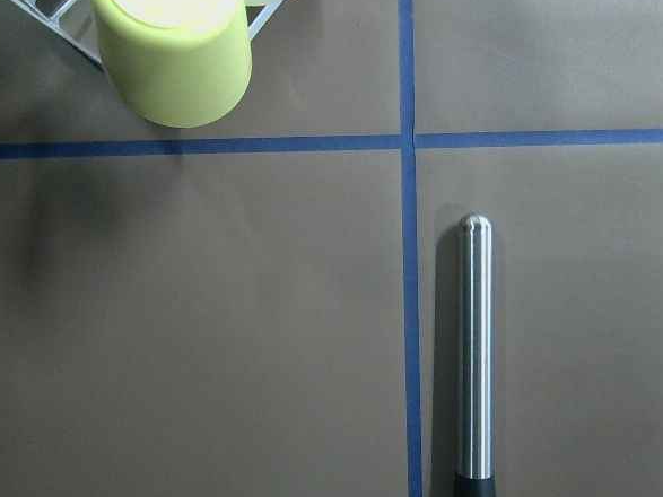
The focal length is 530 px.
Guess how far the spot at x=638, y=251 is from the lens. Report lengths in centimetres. 35.3 centimetres
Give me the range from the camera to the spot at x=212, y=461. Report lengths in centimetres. 36.0 centimetres
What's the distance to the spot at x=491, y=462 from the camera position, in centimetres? 34.7 centimetres
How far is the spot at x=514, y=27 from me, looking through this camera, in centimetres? 35.1 centimetres
